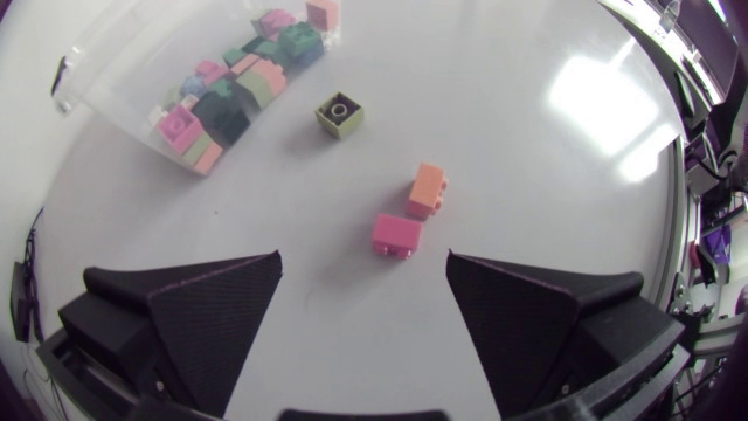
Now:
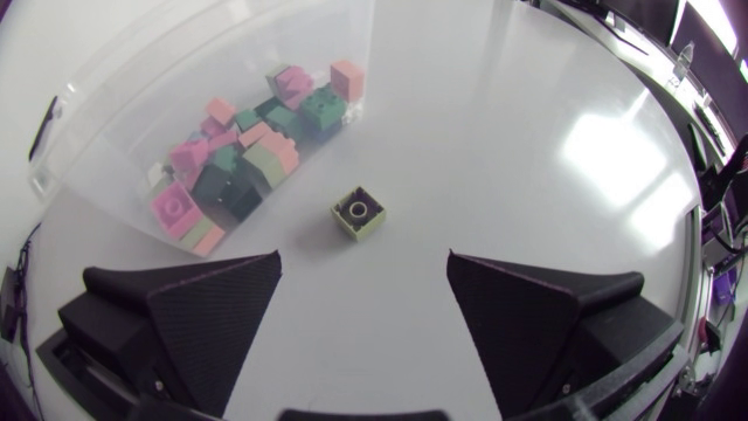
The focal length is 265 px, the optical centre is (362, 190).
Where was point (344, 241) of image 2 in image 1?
[327, 140]
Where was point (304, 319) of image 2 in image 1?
[295, 214]
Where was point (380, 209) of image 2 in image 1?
[358, 107]
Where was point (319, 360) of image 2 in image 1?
[311, 251]
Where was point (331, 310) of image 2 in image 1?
[319, 203]
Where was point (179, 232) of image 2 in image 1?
[182, 146]
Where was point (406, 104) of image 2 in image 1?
[379, 33]
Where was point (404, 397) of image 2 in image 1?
[393, 282]
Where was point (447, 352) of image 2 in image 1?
[428, 236]
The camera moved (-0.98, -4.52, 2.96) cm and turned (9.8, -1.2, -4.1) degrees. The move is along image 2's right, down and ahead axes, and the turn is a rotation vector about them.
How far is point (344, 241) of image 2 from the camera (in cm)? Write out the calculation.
Match in image 1: (327, 140)
Lens distortion: small
Corrected for the turn = (327, 140) rotated by (-9.8, 1.2, 4.1) degrees = (335, 184)
Shift in y = 184 − 241 = -57 px
Pixels from centre = 184 − 190 = -6 px
Depth = (focal length × move down − pixels from centre × move ahead) / shift = (265 × (-4.52) − (-6) × 2.96) / (-57) = (-1197.8 − (-17.76)) / (-57) = -1180.04 / (-57) = 20.7 cm
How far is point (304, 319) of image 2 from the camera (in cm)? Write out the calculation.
Match in image 1: (295, 214)
Lens distortion: too large to triangulate
Estimated depth ≈ 18.1 cm
